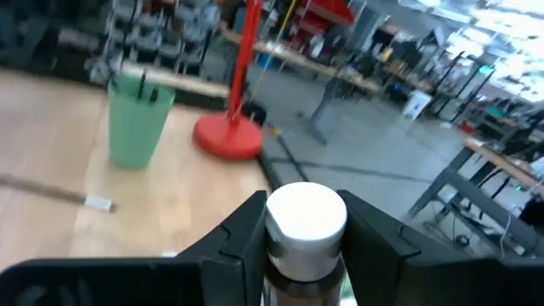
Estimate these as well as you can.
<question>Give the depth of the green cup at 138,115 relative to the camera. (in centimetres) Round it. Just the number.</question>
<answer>38</answer>
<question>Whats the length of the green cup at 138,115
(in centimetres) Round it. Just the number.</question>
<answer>13</answer>
